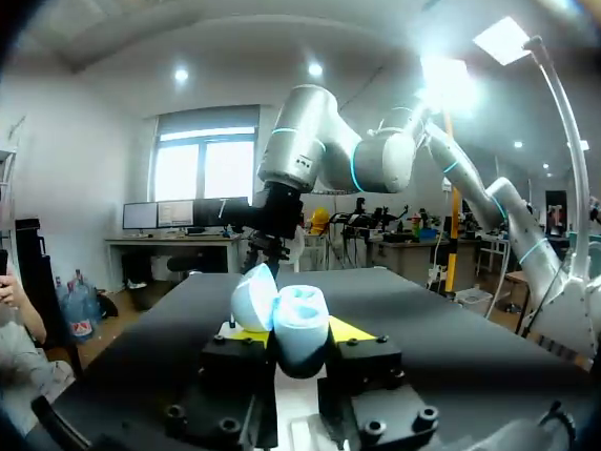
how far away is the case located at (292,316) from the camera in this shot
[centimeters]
9
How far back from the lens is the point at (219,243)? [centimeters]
197
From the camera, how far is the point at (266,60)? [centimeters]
195
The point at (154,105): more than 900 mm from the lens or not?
Yes
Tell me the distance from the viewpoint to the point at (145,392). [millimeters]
145
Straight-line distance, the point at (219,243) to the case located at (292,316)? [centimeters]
202
